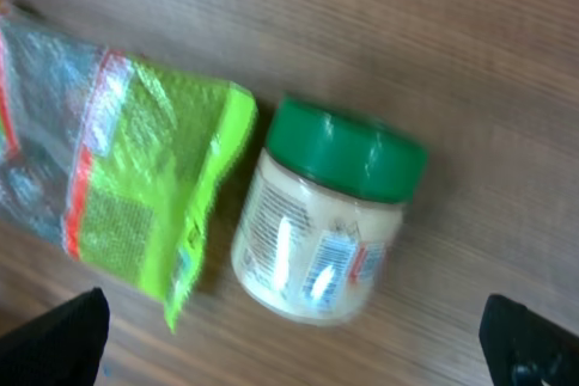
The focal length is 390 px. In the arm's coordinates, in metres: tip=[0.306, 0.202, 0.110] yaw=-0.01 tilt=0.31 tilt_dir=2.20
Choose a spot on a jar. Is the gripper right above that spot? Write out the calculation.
Jar: pixel (341, 166)
Where the gripper would land: (321, 237)
Error right in the image: about 0.007 m
Error up in the image: about 0.027 m
Image right, in the arm's axes = (cos(yaw), sin(yaw)) = (cos(-0.01), sin(-0.01)) = (1.000, -0.010)
Image up, in the arm's axes = (-sin(yaw), cos(yaw)) = (0.010, 1.000)
Move = error right * image right + error up * image up = 0.007 * (1.000, -0.010) + 0.027 * (0.010, 1.000) = (0.007, 0.027) m
New position = tip + move = (0.306, 0.202) + (0.007, 0.027) = (0.313, 0.229) m
Distance to move = sqrt(0.007^2 + 0.027^2) = 0.028 m
Lined up (within 0.02 m)? 0.028 >= 0.02, so no
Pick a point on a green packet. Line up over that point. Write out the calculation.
Green packet: pixel (97, 163)
Where the gripper would land: (321, 237)
Error right in the image: about -0.123 m
Error up in the image: about 0.018 m
Image right, in the arm's axes = (cos(yaw), sin(yaw)) = (cos(-0.01), sin(-0.01)) = (1.000, -0.010)
Image up, in the arm's axes = (-sin(yaw), cos(yaw)) = (0.010, 1.000)
Move = error right * image right + error up * image up = -0.123 * (1.000, -0.010) + 0.018 * (0.010, 1.000) = (-0.123, 0.019) m
New position = tip + move = (0.306, 0.202) + (-0.123, 0.019) = (0.183, 0.221) m
Distance to move = sqrt((-0.123)^2 + 0.019^2) = 0.124 m
Lined up already (within 0.02 m)? 0.124 >= 0.02, so no
